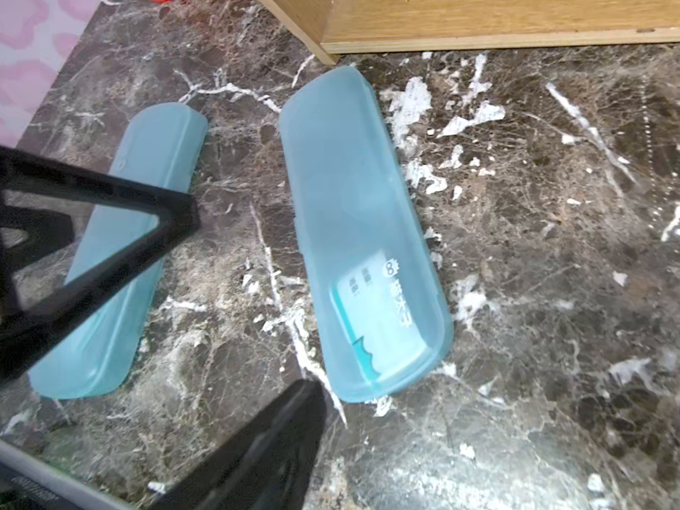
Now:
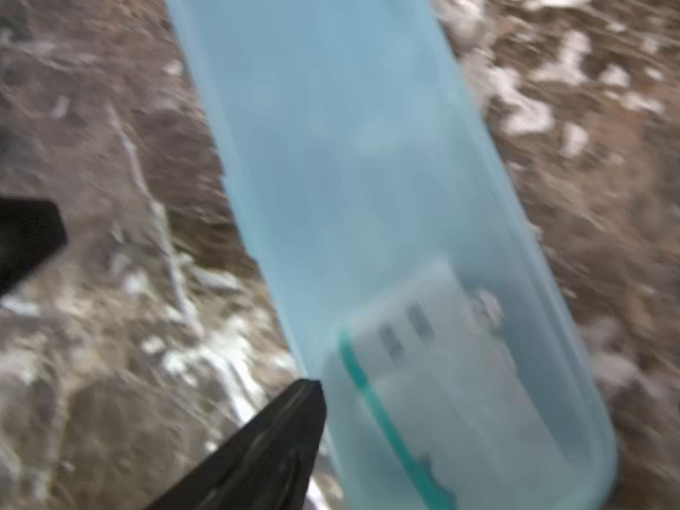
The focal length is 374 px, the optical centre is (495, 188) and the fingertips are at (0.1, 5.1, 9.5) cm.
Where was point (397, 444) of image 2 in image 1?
[350, 332]
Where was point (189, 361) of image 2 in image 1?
[274, 324]
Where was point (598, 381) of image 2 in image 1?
[466, 306]
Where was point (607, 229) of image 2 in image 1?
[471, 231]
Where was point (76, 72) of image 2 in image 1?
[238, 191]
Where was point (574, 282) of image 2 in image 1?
[456, 259]
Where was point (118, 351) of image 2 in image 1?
[241, 324]
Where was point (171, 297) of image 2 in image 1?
[269, 292]
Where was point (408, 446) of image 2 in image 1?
[355, 333]
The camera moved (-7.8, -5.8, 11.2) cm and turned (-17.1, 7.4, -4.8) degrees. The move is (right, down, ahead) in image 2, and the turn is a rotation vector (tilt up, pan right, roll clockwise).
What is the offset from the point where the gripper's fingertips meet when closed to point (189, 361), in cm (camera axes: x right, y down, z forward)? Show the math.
In image 1: (274, 324)
Lens distortion: small
Without the rotation = (274, 324) rotated by (17.1, -7.4, 4.8) degrees = (212, 192)
Shift in y = 192 - 361 = -169 px
Pixels from centre = 192 - 188 = 4 px
Depth = (focal length * move down - pixels from centre * move ahead) / shift = (374 * (-5.8) - 4 * 11.2) / (-169) = (-2169.2 - 44.8) / (-169) = -2214 / (-169) = 13.1 cm
Right of the camera: about -10.8 cm
Down from the camera: about 5.7 cm
From the fingertips = (right, down, depth) - fingertips = (-10.8, 5.7, 13.1) - (0.1, 5.1, 9.5) = (-10.9, 0.6, 3.6) cm
Between the fingers? no
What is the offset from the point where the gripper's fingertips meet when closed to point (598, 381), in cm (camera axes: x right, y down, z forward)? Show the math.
In image 1: (466, 306)
Lens distortion: small
Without the rotation = (466, 306) rotated by (17.1, -7.4, 4.8) degrees = (414, 187)
Shift in y = 187 - 381 = -194 px
Pixels from centre = 187 - 188 = -1 px
Depth = (focal length * move down - pixels from centre * move ahead) / shift = (374 * (-5.8) - (-1) * 11.2) / (-194) = (-2169.2 - (-11.2)) / (-194) = -2158 / (-194) = 11.1 cm
Right of the camera: about 3.0 cm
Down from the camera: about 5.3 cm
From the fingertips = (right, down, depth) - fingertips = (3.0, 5.3, 11.1) - (0.1, 5.1, 9.5) = (2.9, 0.2, 1.6) cm
Between the fingers? maybe
